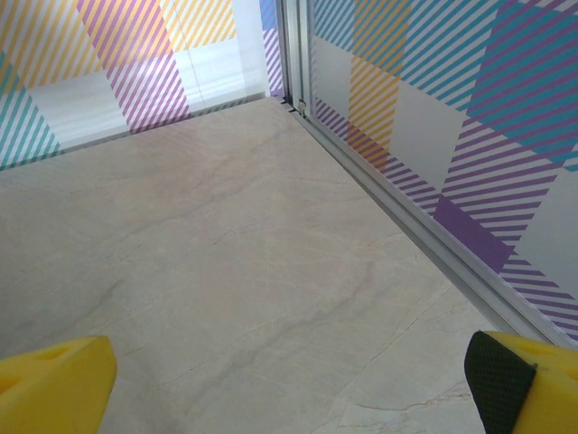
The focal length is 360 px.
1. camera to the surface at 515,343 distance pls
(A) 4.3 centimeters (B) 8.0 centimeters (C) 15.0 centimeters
(B)
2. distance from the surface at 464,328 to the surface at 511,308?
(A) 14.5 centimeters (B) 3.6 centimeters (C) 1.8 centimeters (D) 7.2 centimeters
(D)
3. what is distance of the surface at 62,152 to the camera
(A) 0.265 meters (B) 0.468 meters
(B)
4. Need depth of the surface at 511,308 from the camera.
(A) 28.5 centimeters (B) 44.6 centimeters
(A)
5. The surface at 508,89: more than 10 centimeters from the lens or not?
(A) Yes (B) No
(A)
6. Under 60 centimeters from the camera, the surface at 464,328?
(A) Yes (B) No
(A)
